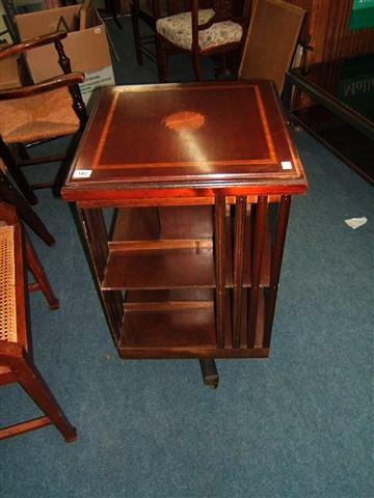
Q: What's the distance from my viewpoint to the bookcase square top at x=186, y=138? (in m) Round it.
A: 1.45 m
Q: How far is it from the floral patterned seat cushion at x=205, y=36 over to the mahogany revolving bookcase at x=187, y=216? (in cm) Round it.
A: 129 cm
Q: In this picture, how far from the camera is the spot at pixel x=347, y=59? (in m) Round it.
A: 2.59 m
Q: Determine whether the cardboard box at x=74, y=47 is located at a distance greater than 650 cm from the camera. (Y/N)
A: N
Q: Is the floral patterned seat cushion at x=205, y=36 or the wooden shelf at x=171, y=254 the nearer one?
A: The wooden shelf
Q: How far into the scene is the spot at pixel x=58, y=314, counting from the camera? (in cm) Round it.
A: 199 cm
